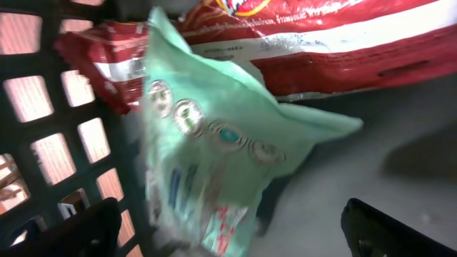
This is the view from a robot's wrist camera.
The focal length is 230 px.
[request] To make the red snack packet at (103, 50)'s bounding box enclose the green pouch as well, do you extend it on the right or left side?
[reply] Right
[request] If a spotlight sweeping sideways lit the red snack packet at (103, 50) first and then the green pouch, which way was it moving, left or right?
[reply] Right
